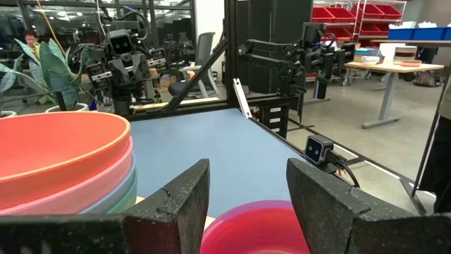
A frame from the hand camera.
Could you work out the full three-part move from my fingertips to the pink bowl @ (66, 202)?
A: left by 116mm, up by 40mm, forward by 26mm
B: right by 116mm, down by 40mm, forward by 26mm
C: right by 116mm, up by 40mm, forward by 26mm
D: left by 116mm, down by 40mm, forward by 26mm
D

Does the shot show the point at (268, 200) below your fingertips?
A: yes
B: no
A

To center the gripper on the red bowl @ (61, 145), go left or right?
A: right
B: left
B

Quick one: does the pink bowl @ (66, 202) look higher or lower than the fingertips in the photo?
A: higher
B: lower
B

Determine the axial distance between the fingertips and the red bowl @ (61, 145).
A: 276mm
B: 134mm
B

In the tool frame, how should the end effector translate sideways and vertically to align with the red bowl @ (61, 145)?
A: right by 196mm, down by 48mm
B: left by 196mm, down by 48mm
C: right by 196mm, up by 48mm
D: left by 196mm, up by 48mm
B

